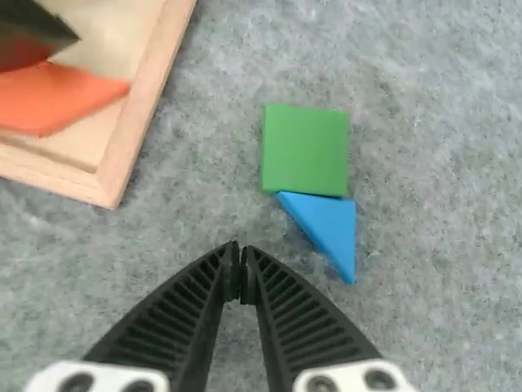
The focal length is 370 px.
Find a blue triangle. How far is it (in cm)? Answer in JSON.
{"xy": [326, 229], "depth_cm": 14.9}
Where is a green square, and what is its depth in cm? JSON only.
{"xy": [304, 150], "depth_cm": 15.1}
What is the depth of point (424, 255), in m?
0.174
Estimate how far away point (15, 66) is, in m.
0.119
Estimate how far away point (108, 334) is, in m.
0.083
